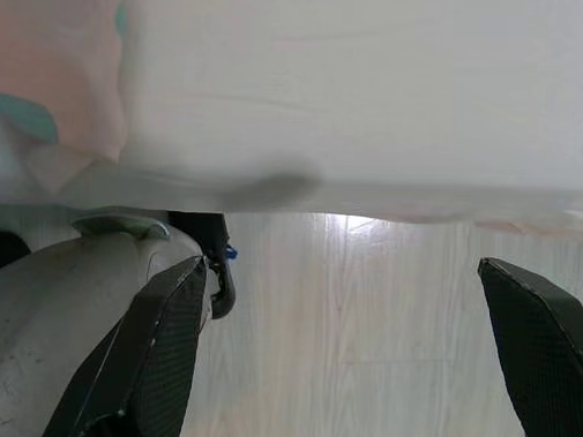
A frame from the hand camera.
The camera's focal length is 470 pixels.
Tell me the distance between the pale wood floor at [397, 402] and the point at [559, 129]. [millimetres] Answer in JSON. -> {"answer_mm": 635}
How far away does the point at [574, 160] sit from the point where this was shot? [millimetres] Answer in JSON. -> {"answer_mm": 192}
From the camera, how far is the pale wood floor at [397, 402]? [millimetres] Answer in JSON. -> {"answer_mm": 729}
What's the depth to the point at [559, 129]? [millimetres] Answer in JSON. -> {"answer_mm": 188}
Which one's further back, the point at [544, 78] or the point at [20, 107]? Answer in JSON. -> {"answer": "point at [544, 78]"}
